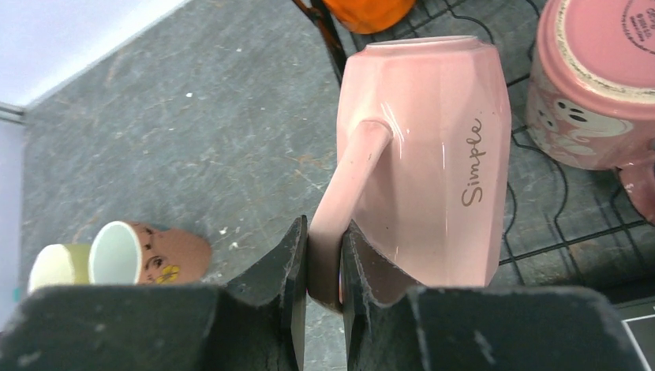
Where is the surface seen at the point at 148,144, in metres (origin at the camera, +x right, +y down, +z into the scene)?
(-0.262, -0.061, 0.499)

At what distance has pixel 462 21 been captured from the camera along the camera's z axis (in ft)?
1.032

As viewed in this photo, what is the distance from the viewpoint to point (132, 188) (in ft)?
1.651

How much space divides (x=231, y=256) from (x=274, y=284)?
34.4 centimetres

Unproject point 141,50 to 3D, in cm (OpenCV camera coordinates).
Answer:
(-29.7, -21.6, 54.2)

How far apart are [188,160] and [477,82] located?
411mm

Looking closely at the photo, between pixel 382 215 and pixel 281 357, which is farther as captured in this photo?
pixel 382 215

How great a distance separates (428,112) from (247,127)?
1.064ft

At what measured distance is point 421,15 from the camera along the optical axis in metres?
0.321

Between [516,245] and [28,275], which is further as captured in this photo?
[28,275]

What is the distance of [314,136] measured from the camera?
37.1cm

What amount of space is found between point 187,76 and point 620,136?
1.586ft

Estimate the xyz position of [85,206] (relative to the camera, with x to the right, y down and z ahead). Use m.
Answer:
(-0.395, 0.034, 0.554)

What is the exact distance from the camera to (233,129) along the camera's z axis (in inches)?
16.83

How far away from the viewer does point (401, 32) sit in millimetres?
330

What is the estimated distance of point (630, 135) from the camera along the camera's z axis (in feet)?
0.512

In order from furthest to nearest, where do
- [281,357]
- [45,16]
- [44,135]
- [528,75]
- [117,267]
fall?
1. [44,135]
2. [45,16]
3. [117,267]
4. [528,75]
5. [281,357]

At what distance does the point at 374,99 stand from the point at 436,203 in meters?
0.047

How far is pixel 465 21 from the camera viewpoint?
1.027 ft

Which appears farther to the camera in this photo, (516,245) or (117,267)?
(117,267)

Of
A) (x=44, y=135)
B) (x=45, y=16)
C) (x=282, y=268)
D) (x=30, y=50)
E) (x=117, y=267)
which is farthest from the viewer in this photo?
(x=44, y=135)

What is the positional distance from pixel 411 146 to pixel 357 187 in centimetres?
2.6

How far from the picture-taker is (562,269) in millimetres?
239
